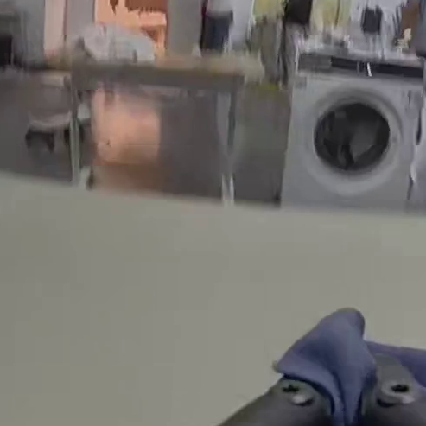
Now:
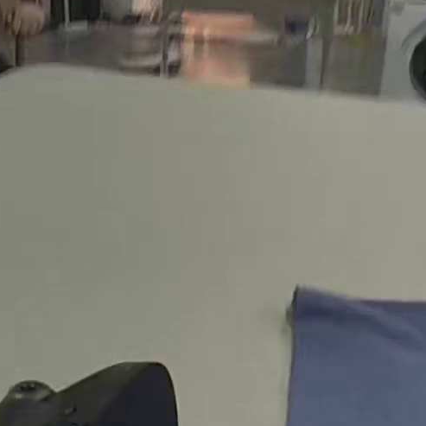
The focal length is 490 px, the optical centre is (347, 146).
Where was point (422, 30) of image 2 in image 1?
[326, 103]
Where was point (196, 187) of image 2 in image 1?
[111, 337]
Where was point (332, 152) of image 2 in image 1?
[231, 283]
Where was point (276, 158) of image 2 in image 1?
[181, 295]
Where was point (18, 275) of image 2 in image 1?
out of view
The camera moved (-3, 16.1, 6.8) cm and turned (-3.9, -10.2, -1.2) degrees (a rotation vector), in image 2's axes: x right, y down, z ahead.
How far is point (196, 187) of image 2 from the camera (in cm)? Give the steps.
Same point in image 1: (111, 337)
Lens distortion: too large to triangulate
Estimated depth ≈ 57.5 cm
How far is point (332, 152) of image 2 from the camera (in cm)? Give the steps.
Same point in image 1: (231, 283)
Lens distortion: too large to triangulate
Estimated depth ≈ 74.1 cm
